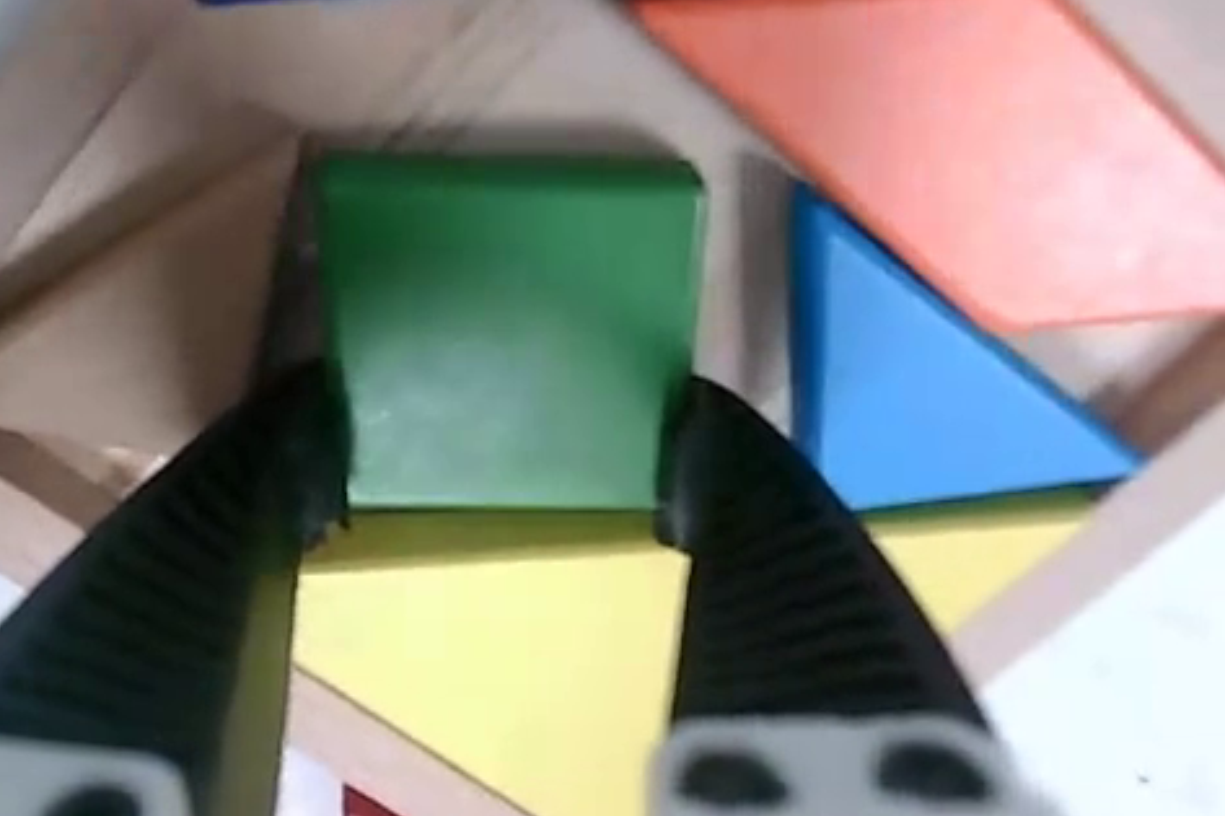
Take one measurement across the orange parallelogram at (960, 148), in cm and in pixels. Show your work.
Real size ≈ 2.9 cm
Opposite edges: (880, 237), (1079, 19)
Apparent size = √((1079 − 880)² + (237 − 19)²) = 295 px
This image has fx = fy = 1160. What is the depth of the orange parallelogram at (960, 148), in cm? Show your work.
Depth = focal length × real size / apparent size = 1160 × 2.9 / 295 = 11.4 cm
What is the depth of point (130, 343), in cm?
13.5
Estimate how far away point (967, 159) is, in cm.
12.4
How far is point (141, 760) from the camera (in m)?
0.078
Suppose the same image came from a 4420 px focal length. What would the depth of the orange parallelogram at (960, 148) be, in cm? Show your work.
Depth = focal length × real size / apparent size = 4420 × 2.9 / 295 = 43.5 cm
